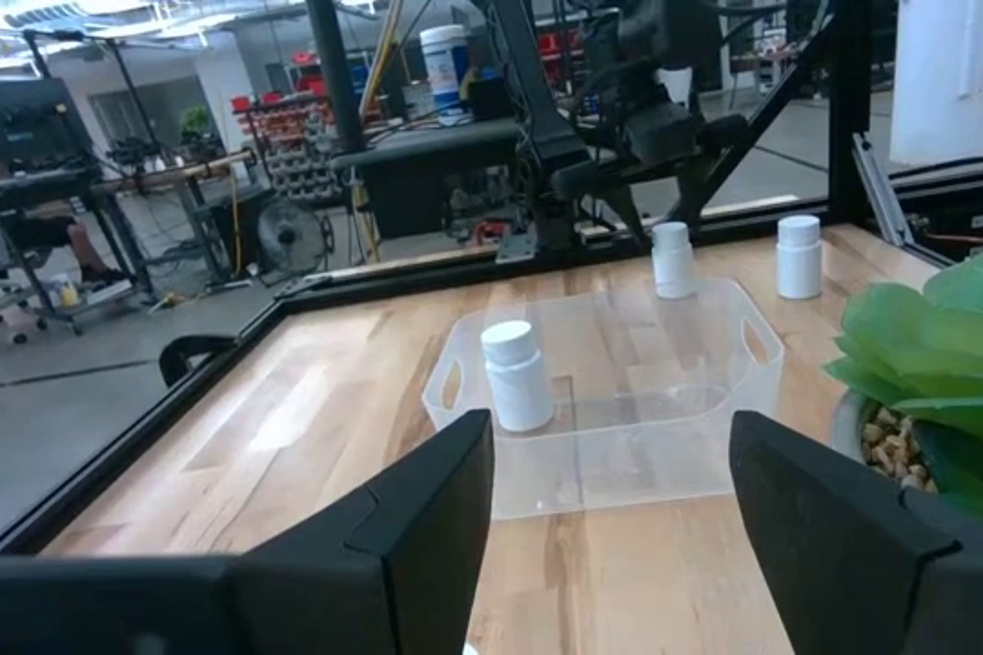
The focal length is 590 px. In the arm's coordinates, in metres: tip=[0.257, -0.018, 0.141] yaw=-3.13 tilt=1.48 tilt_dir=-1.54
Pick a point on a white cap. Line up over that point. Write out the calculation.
White cap: at (508, 337)
Going straight down, the gripper lands: below the picture
Error right in the picture ≈ -0.065 m
Error up in the picture ≈ 0.281 m
Picture right, in the arm's axes = (cos(yaw), sin(yaw)) = (cos(-3.13), sin(-3.13)) = (-1.000, -0.012)
Picture up, in the arm's axes = (-sin(yaw), cos(yaw)) = (0.012, -1.000)
Move = error right × picture right + error up × picture up = -0.065 × (-1.000, -0.012) + 0.281 × (0.012, -1.000) = (0.068, -0.280) m
Target = tip + move = (0.257, -0.018) + (0.068, -0.280) = (0.325, -0.298) m
Distance to move = √(0.068² + (-0.280)²) = 0.288 m
Lined up already (within 0.02 m)? 0.288 ≥ 0.02, so no
